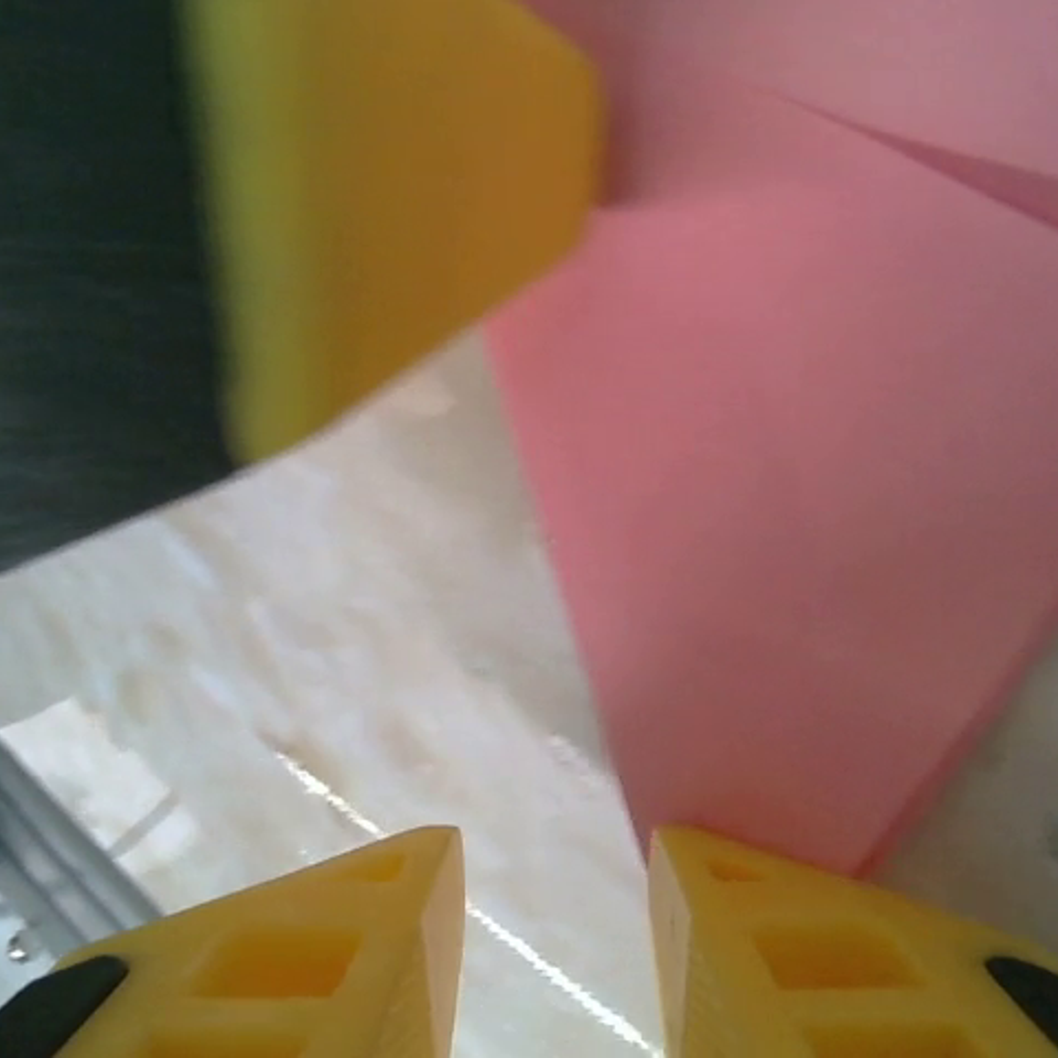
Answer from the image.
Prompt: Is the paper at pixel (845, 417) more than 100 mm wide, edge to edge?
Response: nope

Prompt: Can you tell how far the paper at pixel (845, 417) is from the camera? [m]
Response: about 0.073 m

